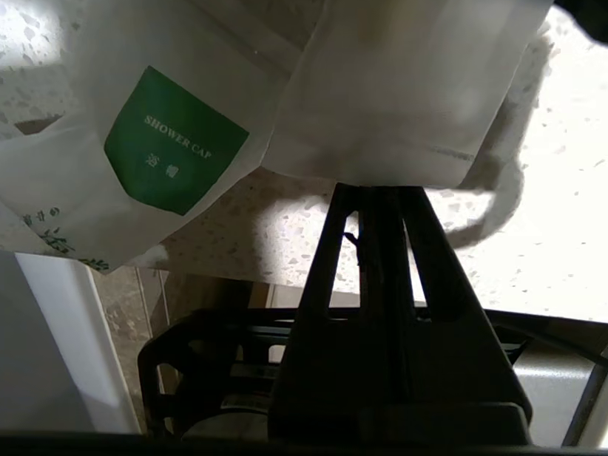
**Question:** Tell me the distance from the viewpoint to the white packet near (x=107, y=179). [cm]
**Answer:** around 12.0 cm

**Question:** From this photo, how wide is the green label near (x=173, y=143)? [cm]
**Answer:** around 2.8 cm

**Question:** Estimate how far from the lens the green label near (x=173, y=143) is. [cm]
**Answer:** around 11.8 cm

